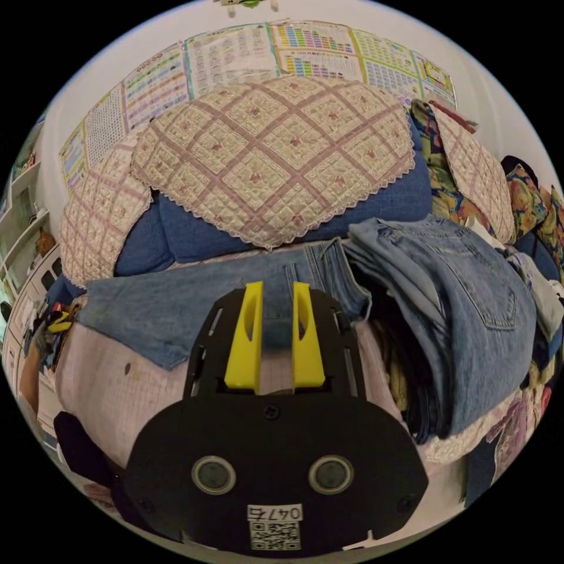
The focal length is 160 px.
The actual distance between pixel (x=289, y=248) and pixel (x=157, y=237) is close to 0.514 m.
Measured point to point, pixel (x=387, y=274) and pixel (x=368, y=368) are 0.145 m apart.
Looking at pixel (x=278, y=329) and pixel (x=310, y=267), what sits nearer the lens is pixel (x=278, y=329).
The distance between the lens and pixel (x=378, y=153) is 0.364 m.
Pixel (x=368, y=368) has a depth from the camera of 0.214 m.
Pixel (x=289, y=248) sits 0.508 m from the camera.
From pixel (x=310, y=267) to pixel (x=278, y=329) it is 0.188 m.
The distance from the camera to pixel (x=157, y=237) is 0.508 m.
